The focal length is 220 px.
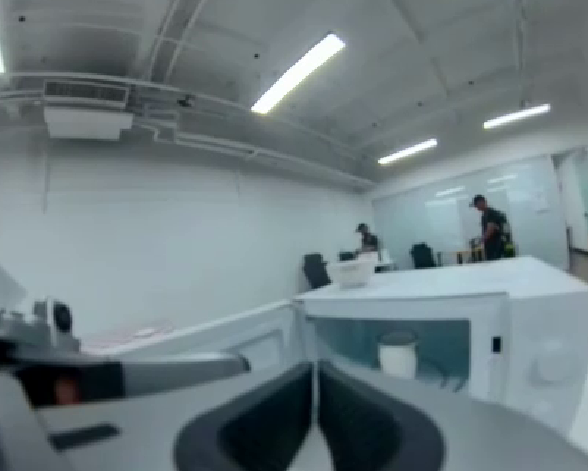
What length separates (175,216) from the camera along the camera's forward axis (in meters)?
2.865

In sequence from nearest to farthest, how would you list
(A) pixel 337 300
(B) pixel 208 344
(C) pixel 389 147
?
(B) pixel 208 344 < (A) pixel 337 300 < (C) pixel 389 147

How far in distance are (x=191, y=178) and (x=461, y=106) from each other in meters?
5.105

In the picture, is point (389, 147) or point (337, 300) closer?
point (337, 300)

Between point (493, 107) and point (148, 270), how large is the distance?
654.2cm

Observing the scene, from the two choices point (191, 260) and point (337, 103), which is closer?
point (191, 260)

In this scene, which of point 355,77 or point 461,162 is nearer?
point 355,77

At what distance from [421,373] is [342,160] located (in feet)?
17.263

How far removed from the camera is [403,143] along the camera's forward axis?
4.852m

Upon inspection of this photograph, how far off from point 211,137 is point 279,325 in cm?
308.1

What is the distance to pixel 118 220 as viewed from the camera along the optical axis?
7.841 ft

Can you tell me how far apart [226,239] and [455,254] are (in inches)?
179.59

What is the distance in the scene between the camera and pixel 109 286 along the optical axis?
2.162 meters

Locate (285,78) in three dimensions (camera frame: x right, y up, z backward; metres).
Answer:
(-0.105, 1.532, -1.949)

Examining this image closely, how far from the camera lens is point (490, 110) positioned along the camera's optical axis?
3317 millimetres

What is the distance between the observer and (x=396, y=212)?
17.397ft

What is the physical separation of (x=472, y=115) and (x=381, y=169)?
2.647 metres

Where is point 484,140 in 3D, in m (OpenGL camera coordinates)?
(4.064, 2.188, -3.677)

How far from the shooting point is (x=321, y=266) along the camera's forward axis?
11.007 ft

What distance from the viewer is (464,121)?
3955 millimetres

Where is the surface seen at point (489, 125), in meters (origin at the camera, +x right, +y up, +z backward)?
(3.365, 2.043, -2.891)

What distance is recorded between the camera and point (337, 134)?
15.749 feet

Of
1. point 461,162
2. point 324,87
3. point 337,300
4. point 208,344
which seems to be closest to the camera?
point 208,344
